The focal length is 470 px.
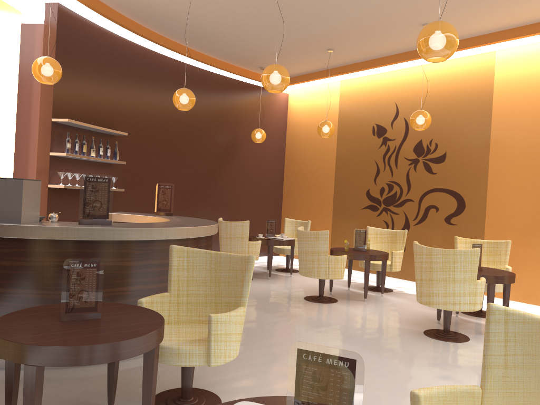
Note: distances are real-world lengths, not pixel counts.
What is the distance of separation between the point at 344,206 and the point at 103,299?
20.8ft

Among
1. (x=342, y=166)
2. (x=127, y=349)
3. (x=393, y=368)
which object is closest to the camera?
(x=127, y=349)

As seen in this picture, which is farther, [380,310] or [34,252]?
[380,310]

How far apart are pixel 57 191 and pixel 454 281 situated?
16.7ft

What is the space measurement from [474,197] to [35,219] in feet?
20.6

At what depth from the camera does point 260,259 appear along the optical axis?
1045cm

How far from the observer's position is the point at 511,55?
23.1 feet

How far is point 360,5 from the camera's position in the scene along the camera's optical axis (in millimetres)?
6135

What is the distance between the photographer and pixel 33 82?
699cm

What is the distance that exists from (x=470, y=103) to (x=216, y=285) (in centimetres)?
585

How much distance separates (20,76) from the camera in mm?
7009

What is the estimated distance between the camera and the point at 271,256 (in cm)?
806

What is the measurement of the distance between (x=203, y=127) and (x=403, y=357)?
607 cm

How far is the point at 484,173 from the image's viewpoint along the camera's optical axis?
7265 millimetres

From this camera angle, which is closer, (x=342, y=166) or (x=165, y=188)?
(x=165, y=188)

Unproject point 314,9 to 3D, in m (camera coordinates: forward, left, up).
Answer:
(6.35, -0.61, 2.63)

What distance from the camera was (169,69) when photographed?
832 centimetres

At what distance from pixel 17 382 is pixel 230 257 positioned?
4.90ft

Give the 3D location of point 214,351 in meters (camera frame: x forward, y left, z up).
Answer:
(2.84, 0.34, -0.91)

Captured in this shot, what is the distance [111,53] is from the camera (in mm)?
7172

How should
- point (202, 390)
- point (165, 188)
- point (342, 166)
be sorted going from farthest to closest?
point (342, 166), point (165, 188), point (202, 390)

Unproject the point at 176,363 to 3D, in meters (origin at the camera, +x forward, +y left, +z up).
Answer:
(2.84, 0.56, -0.98)
